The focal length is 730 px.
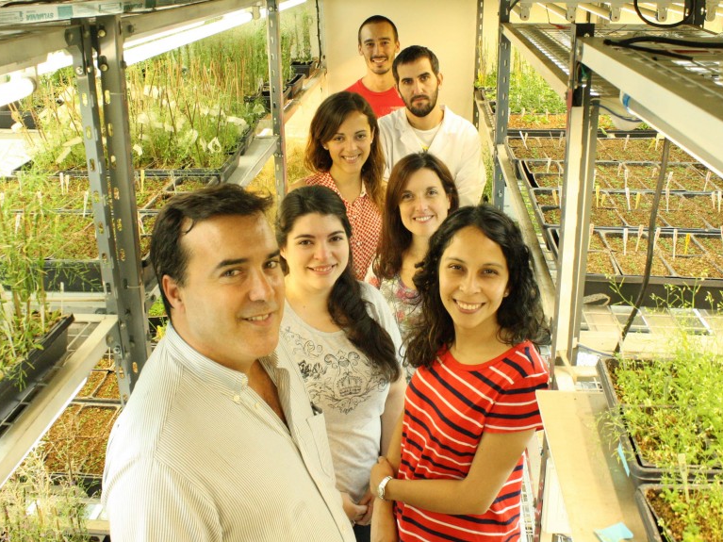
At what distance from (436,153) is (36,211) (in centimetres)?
214

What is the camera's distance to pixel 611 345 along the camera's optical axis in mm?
1805

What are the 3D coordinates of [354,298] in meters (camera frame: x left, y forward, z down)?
(0.02, 2.21, 0.08)

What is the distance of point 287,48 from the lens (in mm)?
5090

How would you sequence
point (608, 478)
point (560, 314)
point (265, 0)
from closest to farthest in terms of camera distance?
point (608, 478) < point (560, 314) < point (265, 0)

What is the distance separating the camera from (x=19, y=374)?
1.43 m

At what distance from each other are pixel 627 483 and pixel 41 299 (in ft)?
4.18

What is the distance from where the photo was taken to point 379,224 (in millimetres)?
3180

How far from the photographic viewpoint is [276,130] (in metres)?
3.74

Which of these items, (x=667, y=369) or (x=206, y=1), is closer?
(x=667, y=369)

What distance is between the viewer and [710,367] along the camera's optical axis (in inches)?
56.0

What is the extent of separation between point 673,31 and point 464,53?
4.28 meters

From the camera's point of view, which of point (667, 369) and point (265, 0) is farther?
point (265, 0)

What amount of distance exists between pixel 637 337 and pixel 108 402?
1705 mm

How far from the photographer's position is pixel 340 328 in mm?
2173

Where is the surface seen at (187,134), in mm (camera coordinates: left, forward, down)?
(702, 2934, -550)

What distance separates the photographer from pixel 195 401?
1.32 meters

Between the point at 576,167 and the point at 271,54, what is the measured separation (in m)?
2.29

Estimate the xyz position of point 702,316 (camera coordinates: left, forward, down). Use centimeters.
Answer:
(-101, 217, 13)

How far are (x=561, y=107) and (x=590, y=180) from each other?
312cm

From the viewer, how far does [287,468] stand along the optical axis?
143 cm

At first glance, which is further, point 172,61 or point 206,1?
point 172,61

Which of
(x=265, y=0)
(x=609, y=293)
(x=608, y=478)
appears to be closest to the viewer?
(x=608, y=478)
